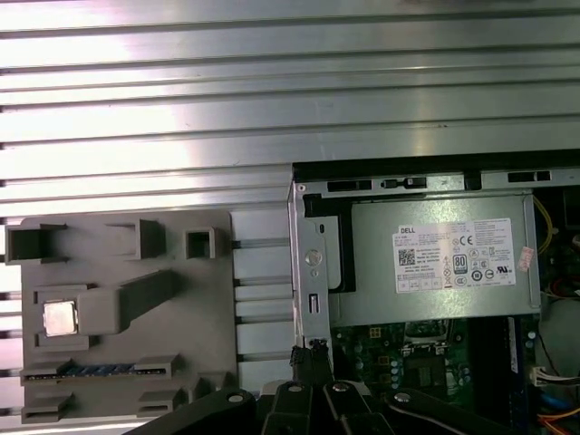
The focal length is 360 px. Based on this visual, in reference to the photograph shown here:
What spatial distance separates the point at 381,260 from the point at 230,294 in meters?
0.198

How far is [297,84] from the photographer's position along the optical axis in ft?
1.277

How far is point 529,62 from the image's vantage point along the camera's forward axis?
396 mm

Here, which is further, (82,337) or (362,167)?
(82,337)

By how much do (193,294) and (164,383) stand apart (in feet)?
0.313

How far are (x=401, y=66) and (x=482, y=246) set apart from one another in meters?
0.251

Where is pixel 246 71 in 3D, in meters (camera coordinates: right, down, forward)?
(-0.048, -0.164, 0.388)

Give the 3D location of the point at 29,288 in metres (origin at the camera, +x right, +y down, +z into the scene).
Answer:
(-0.270, 0.069, 0.366)

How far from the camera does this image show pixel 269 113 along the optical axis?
1.270 feet

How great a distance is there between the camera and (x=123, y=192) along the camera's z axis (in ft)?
1.249

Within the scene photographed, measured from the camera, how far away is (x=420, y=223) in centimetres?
22.6

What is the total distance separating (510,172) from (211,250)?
0.811 ft

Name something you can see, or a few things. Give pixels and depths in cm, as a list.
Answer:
- cpu (60, 317): 35.4 cm

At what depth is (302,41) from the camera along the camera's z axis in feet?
1.282

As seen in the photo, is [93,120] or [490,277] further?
[93,120]

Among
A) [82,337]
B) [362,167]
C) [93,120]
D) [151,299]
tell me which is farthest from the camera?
[93,120]

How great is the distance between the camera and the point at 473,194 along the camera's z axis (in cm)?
22.5

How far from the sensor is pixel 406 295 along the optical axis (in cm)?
22.5
